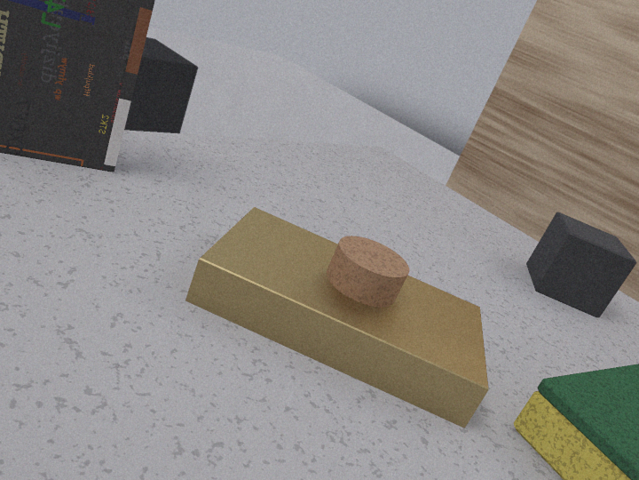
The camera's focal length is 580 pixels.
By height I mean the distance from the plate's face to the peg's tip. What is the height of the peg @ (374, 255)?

1.5 centimeters

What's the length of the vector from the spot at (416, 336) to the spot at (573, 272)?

19.7 centimeters

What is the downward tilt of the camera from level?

23 degrees

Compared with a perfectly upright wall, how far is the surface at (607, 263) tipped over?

0 degrees

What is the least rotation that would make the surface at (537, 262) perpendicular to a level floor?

0 degrees

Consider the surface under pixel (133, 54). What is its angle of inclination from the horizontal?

90 degrees

